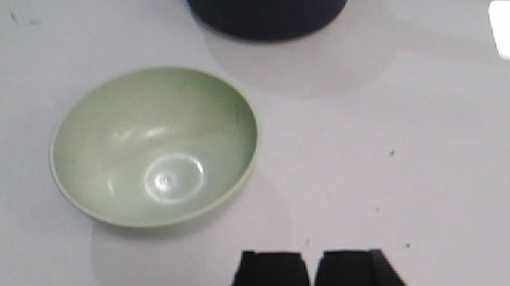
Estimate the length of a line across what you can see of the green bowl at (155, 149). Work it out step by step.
Physical span ≈ 13.7 cm
Edge pixels: (50, 162), (257, 133)
Span in pixels = √((257 − 50)² + (162 − 133)²) = 209 px
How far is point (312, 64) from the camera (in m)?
0.503
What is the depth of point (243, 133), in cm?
41.7
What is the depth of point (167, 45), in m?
0.507
